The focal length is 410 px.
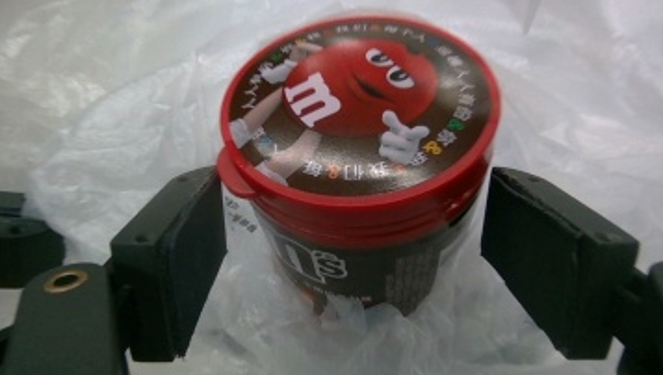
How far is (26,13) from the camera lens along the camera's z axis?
0.524 ft

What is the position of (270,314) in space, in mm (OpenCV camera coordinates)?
(-20, 41, 131)

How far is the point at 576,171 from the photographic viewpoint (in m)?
0.149

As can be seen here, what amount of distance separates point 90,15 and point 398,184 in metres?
0.181

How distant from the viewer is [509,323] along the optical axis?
119mm

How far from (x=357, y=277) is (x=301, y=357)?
0.042 metres

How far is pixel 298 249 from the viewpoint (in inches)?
3.28

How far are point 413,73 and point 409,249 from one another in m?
0.039

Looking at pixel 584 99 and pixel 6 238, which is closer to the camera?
pixel 6 238

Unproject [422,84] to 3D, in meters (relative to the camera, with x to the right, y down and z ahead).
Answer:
(0.020, -0.023, 0.088)

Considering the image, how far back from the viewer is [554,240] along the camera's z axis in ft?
0.244

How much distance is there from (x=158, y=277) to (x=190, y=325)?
15 mm

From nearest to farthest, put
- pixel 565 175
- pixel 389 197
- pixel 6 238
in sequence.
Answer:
pixel 389 197, pixel 6 238, pixel 565 175

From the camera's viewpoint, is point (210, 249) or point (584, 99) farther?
point (584, 99)

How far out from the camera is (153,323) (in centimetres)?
6.5

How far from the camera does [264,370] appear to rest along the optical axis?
4.88 inches

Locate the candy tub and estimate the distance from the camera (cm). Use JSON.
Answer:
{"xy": [357, 155], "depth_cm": 7.9}

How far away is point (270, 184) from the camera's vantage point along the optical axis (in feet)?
0.259
